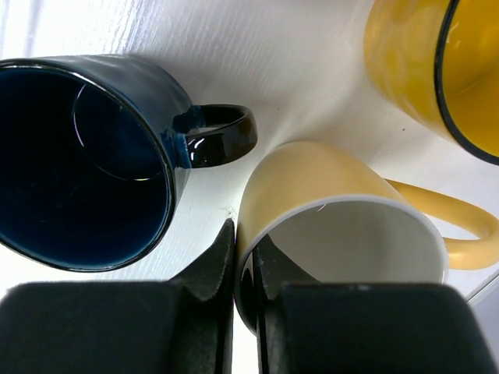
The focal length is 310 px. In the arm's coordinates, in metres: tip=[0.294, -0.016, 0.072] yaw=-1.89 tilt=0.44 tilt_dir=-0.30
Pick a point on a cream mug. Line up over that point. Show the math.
Cream mug: pixel (351, 225)
Where the gripper would land: (244, 230)
Error right in the image ≈ 0.066 m
Error up in the image ≈ -0.019 m
Image right, in the arm's axes = (cos(yaw), sin(yaw)) = (cos(-1.89), sin(-1.89)) = (-0.314, -0.949)
Image up, in the arm's axes = (-sin(yaw), cos(yaw)) = (0.949, -0.314)
Move = error right * image right + error up * image up = 0.066 * (-0.314, -0.949) + (-0.019) * (0.949, -0.314) = (-0.039, -0.057) m
Goal = tip + move = (0.294, -0.016) + (-0.039, -0.057) = (0.255, -0.073) m
Length of the move = sqrt((-0.039)^2 + (-0.057)^2) = 0.069 m
Lined up to begin with (within 0.02 m)? 0.069 >= 0.02, so no
